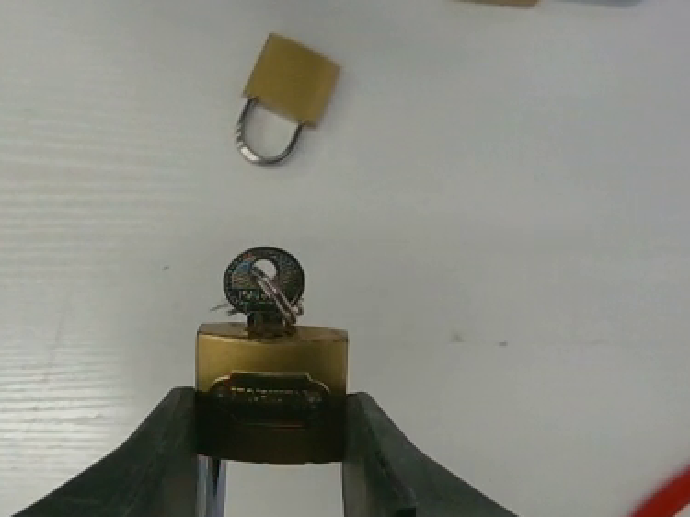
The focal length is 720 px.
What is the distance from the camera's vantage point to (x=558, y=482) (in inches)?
13.94

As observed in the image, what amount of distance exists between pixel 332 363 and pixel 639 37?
0.331 meters

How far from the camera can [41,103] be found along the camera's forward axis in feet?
1.046

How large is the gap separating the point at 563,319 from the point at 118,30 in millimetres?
254

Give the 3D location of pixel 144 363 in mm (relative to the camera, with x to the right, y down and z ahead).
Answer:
(-90, 47, 314)

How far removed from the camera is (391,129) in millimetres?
357

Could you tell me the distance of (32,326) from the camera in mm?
304

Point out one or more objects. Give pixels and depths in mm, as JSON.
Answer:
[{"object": "bench", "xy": [50, 240], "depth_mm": 311}, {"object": "padlock", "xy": [269, 357], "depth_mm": 136}, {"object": "key", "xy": [265, 282], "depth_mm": 140}]

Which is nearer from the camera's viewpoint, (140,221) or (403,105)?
(140,221)

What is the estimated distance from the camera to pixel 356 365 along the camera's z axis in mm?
337

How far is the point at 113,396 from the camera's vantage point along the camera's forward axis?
30.8cm

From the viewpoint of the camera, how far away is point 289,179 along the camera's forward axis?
34.2 centimetres

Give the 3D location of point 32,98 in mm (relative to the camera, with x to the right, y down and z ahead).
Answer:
(-141, -72, 318)

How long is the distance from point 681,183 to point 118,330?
29.4cm

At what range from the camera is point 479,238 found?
0.361 meters

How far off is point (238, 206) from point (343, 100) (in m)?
0.073

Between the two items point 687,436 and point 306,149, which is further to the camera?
point 687,436

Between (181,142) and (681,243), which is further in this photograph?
(681,243)
